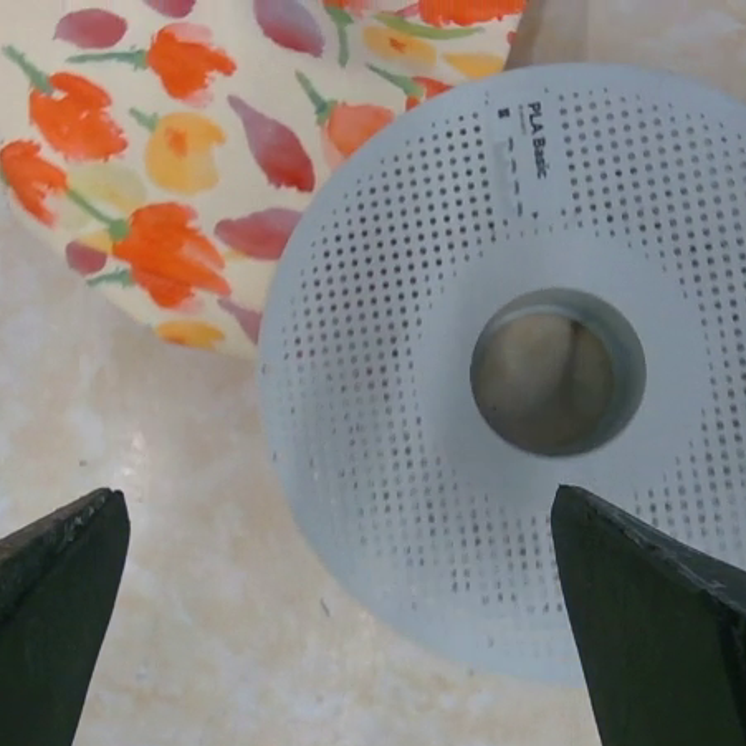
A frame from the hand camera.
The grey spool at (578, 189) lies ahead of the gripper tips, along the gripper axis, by 4.6 in.
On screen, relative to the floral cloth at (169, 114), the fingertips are lower.
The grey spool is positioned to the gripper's right.
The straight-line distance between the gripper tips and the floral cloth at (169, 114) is 6.7 in.
